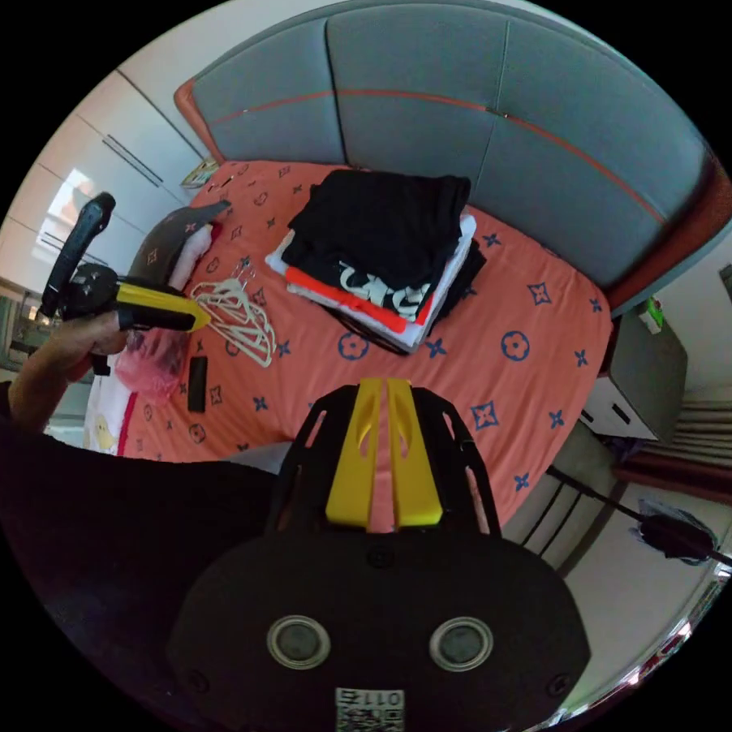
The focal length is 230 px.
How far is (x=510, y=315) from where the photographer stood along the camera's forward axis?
49.1 centimetres

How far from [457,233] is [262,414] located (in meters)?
0.630

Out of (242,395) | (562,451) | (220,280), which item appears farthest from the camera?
(562,451)

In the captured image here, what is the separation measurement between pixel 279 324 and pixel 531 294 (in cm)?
69.7

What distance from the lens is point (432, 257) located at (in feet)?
1.027

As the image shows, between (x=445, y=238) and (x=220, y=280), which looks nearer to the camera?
(x=445, y=238)

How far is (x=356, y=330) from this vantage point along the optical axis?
573mm

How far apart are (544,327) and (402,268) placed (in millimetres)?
421

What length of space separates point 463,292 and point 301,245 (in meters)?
0.398

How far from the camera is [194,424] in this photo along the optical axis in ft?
2.166

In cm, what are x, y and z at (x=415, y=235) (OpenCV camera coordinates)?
(7.5, -20.2, 31.5)

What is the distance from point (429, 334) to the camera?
20.62 inches

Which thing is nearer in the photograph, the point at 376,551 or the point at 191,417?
the point at 376,551

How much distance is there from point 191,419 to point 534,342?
108.9cm

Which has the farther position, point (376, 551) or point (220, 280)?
point (220, 280)

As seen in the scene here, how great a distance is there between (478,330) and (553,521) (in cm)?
124.5

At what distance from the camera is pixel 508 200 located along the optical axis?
18.02 inches

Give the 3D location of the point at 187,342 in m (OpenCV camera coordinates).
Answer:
(-0.677, -0.097, 0.712)

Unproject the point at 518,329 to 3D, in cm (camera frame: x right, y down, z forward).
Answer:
(37.4, -9.3, 48.2)

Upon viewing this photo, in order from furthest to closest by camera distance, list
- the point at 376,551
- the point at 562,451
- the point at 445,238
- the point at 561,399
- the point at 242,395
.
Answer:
the point at 562,451 → the point at 242,395 → the point at 561,399 → the point at 445,238 → the point at 376,551

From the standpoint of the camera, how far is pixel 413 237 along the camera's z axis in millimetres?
317

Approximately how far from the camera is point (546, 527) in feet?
2.639

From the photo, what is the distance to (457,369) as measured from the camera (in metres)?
0.510
